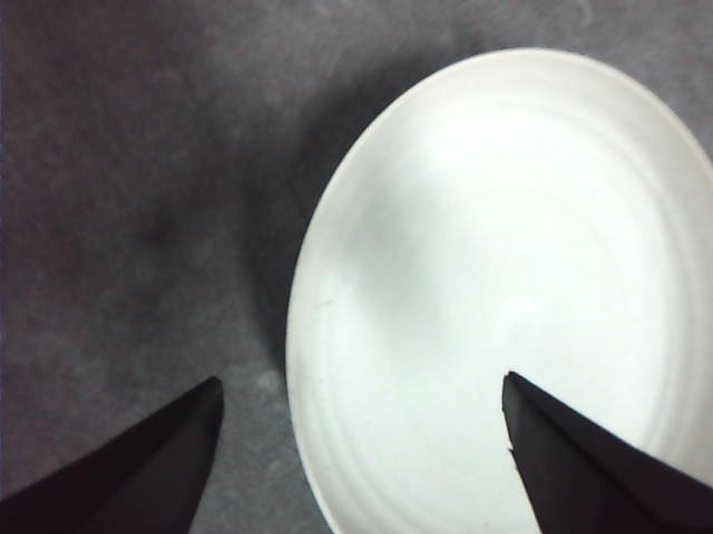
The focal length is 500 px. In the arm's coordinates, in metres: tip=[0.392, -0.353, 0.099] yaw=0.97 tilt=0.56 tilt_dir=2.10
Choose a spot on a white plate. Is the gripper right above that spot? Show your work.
White plate: pixel (516, 221)
Going straight down, the gripper lands at: (331, 376)
Offset right in the picture ≈ 0.080 m
Offset up in the picture ≈ 0.060 m
Picture right, in the arm's axes = (cos(yaw), sin(yaw)) = (cos(0.97), sin(0.97)) = (0.565, 0.825)
Picture up, in the arm's axes = (-sin(yaw), cos(yaw)) = (-0.825, 0.565)
Move = offset right * picture right + offset up * picture up = 0.080 * (0.565, 0.825) + 0.060 * (-0.825, 0.565) = (-0.004, 0.100) m
Target = tip + move = (0.392, -0.353) + (-0.004, 0.100) = (0.388, -0.253) m
Length of the move = sqrt((-0.004)^2 + 0.100^2) = 0.100 m
Lined up (within 0.02 m)? 0.100 >= 0.02, so no
